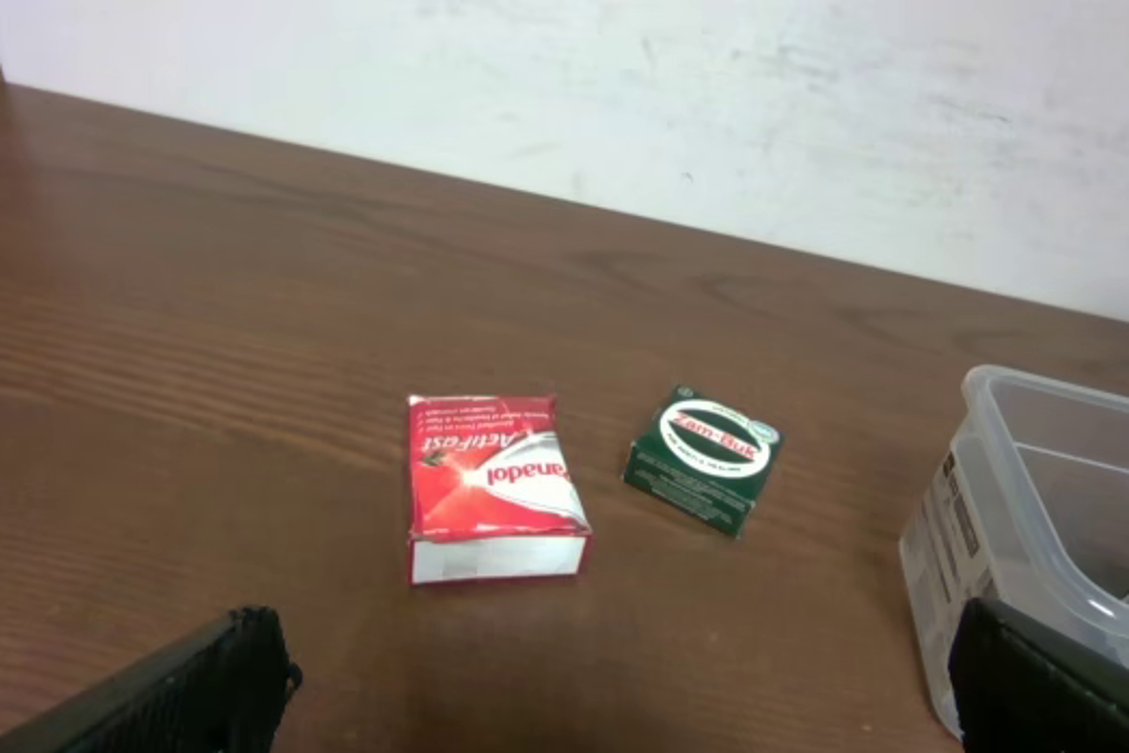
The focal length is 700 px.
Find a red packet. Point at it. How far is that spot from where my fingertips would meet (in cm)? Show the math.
Where the fingertips would meet: at (596, 637), depth ~ 9.5 cm
Red packet: at (499, 525), depth ~ 26.7 cm
Ahead = object depth - fingertip depth = 26.7 - 9.5 = 17.2 cm
Right of the fingertips ~ -3.8 cm
Down from the fingertips ~ 1.8 cm
Distance = sqrt(ahead**2 + right**2 + down**2) = sqrt(17.2**2 + (-3.8)**2 + 1.8**2) = 17.7 cm
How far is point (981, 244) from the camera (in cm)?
58.6
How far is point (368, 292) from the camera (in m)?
0.437
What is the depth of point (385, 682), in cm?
24.5
